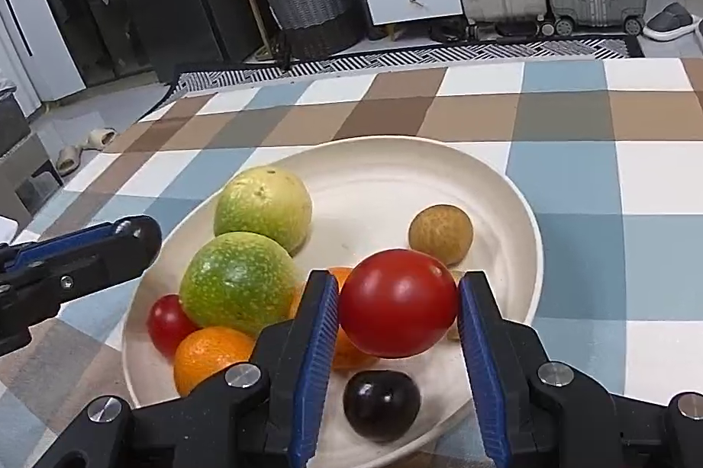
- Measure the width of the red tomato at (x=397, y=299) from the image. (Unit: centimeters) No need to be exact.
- about 3 cm
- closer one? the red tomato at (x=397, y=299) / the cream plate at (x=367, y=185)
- the red tomato
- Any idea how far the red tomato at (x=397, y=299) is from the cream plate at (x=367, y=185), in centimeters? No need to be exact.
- about 18 cm
